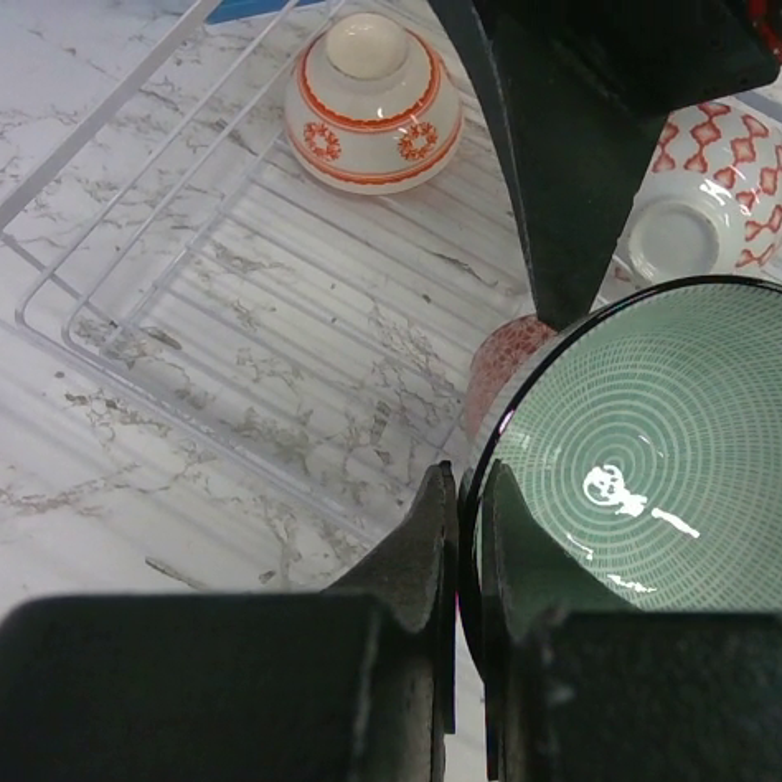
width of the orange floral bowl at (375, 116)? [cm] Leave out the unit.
10.3
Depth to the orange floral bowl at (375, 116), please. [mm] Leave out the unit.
365
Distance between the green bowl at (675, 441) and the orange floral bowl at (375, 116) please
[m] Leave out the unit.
0.279
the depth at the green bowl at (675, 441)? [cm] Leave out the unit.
17.6
